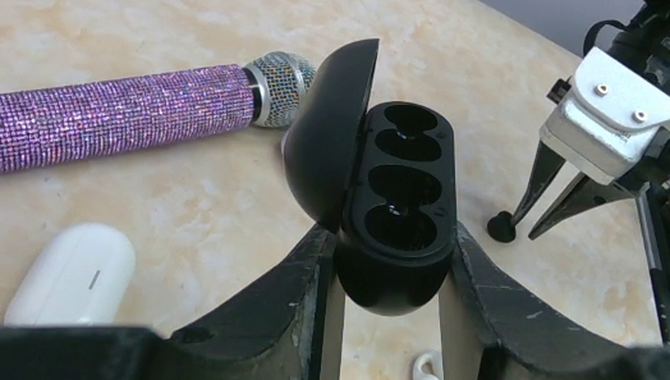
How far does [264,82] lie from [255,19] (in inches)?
5.37

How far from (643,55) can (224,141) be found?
25.6 centimetres

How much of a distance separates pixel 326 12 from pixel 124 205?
11.28 inches

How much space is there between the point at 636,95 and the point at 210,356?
22.7cm

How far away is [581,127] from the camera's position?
229mm

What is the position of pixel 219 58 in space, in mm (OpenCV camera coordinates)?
(-84, -98, 414)

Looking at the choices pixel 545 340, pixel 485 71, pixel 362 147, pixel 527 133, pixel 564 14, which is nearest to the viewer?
pixel 545 340

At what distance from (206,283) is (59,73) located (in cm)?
16.6

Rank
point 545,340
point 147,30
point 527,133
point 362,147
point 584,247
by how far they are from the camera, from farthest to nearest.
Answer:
point 527,133
point 584,247
point 147,30
point 362,147
point 545,340

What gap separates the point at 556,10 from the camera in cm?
70.2

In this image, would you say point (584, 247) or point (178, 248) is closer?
point (178, 248)

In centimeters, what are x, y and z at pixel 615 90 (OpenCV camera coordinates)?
(12.4, -4.4, 23.1)

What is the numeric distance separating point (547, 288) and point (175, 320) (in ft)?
0.826

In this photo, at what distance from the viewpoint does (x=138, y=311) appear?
0.275 metres

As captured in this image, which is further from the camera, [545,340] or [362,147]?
[362,147]

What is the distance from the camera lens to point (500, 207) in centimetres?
42.3

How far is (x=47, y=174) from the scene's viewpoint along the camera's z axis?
30.4 cm

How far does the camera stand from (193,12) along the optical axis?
0.436 m

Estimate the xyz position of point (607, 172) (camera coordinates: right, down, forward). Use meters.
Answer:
(0.123, -0.008, 0.237)

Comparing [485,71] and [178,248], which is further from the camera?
[485,71]

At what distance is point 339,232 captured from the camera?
0.373 feet

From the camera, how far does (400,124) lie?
0.462 feet

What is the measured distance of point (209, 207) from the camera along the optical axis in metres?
0.327
